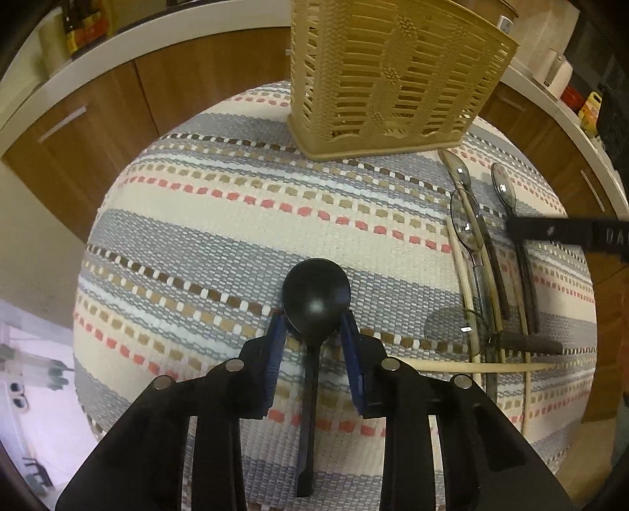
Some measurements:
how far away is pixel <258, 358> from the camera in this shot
Roughly 8.5cm.
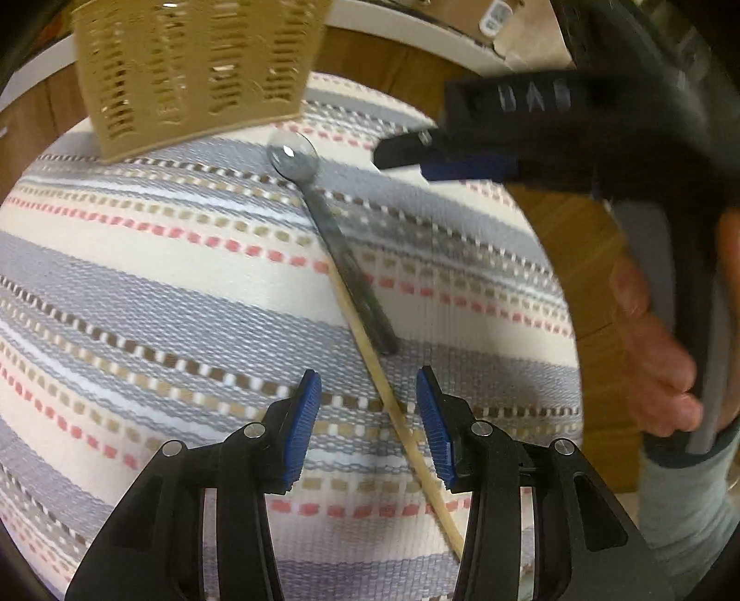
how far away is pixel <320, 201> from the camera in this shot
Roughly 15.8cm.
